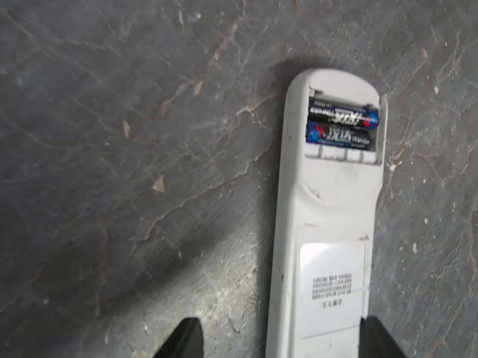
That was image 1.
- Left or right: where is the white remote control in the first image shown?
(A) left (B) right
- B
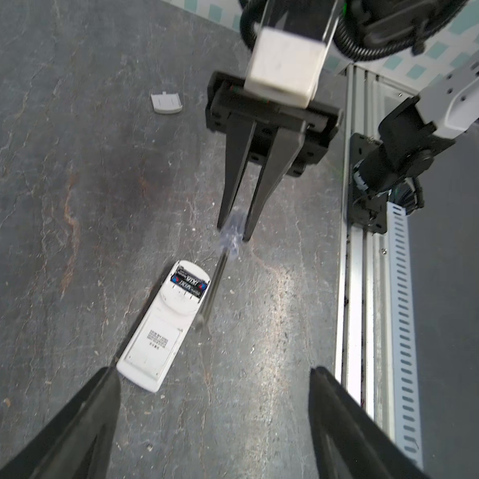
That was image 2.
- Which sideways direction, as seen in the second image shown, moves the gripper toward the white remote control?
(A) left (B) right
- A
